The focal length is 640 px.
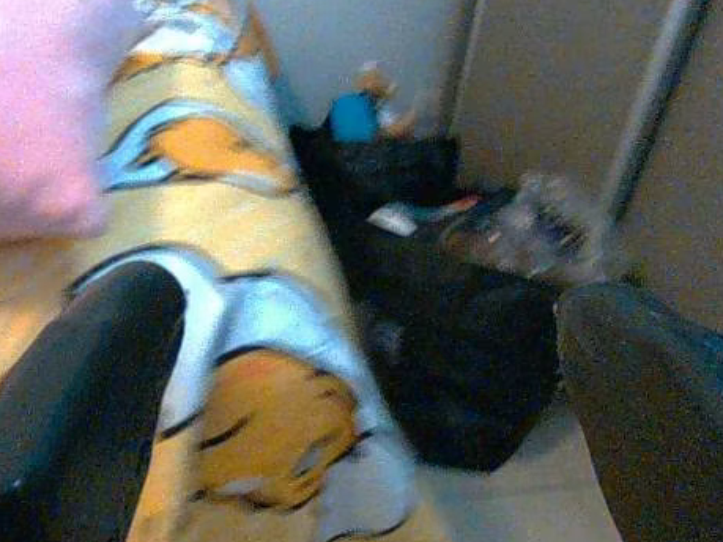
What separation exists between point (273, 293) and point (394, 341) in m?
0.637

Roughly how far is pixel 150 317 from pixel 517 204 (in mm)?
1032

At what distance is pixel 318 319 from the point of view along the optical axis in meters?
0.422

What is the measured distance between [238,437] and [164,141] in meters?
0.225

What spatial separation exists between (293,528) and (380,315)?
62.7 cm

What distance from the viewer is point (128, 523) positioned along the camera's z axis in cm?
8.2

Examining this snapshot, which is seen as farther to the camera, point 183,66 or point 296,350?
point 183,66

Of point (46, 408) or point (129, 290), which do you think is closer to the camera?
point (46, 408)

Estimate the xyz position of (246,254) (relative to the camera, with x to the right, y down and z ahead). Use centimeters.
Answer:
(-7.3, -1.1, 40.4)

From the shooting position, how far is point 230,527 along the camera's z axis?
1.305 feet

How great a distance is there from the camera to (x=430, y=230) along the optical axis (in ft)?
3.472

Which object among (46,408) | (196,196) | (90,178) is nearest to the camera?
(46,408)

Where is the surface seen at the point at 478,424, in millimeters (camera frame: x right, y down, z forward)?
(175, 232, 993)

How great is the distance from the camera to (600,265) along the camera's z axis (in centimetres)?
96.6

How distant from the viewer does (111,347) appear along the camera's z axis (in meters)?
0.074

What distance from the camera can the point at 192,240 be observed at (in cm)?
39.0

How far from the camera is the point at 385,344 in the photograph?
103.7cm

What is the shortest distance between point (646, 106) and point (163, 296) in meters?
1.029

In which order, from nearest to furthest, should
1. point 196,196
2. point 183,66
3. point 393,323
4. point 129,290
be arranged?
point 129,290 < point 196,196 < point 183,66 < point 393,323

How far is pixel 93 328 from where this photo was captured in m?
0.076

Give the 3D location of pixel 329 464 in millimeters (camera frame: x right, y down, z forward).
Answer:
(-22, 129, 433)

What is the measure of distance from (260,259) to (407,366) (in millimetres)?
641

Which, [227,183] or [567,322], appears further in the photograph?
[227,183]
